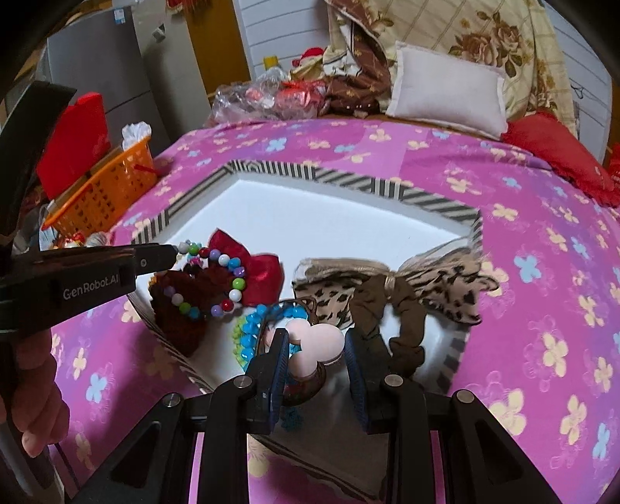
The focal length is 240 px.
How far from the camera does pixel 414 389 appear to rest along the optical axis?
70mm

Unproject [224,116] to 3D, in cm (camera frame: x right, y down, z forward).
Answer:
(-29.2, -53.1, 63.1)

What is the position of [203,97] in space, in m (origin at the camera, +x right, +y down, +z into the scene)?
(-0.633, -1.040, 1.001)

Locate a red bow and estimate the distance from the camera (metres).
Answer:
(259, 271), 0.181 metres

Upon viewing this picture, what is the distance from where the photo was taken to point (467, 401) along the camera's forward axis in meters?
0.06

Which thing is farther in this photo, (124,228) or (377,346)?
(124,228)

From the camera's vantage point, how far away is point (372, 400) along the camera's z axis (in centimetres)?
7.1

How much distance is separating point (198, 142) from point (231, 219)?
47.0 cm

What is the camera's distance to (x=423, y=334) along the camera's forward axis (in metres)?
0.13

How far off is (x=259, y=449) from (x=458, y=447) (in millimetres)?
118

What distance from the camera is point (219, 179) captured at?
305 mm

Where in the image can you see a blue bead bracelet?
(252, 329)

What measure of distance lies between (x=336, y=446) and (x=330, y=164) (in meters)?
0.32

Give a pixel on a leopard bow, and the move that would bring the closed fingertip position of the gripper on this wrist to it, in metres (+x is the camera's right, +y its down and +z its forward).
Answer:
(438, 287), offset (0.077, -0.029, 0.005)

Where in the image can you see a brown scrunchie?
(403, 310)

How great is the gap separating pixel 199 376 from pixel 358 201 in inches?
8.73

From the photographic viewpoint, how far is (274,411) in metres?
0.07

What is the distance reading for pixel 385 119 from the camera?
0.61 meters

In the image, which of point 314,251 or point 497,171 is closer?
point 314,251

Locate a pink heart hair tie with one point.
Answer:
(317,341)

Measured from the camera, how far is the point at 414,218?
21.7 centimetres

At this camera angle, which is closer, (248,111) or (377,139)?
(377,139)
